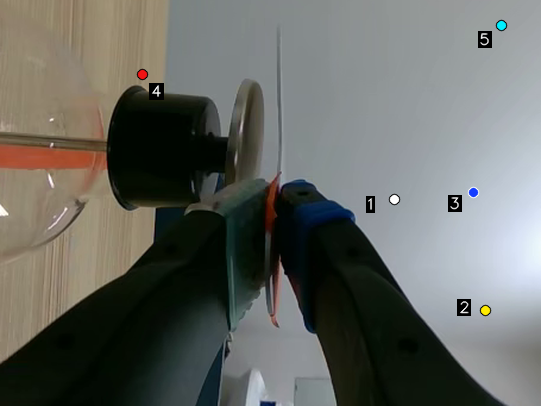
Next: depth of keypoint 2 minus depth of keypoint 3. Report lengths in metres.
Roughly 0.68 m farther from the camera.
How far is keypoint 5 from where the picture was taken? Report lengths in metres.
That's 1.00 m.
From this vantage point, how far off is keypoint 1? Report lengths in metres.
I'd estimate 1.55 m.
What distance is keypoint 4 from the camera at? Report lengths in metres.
It's roughly 0.47 m from the lens.
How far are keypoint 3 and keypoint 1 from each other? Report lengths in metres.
It comes to 0.26 m.
